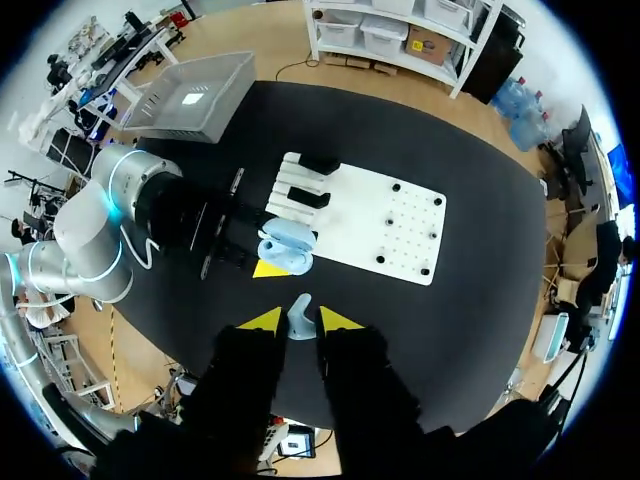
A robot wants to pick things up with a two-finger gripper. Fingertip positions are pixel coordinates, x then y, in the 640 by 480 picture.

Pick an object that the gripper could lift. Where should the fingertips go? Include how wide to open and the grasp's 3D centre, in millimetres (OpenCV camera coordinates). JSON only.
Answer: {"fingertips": [[285, 194], [335, 206]], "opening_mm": 81, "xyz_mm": [4, -52, 329]}

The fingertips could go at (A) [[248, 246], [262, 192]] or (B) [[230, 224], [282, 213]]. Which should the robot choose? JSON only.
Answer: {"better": "A", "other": "finger_hits_object"}

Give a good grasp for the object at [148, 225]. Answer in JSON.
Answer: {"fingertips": [[229, 269], [257, 202]]}

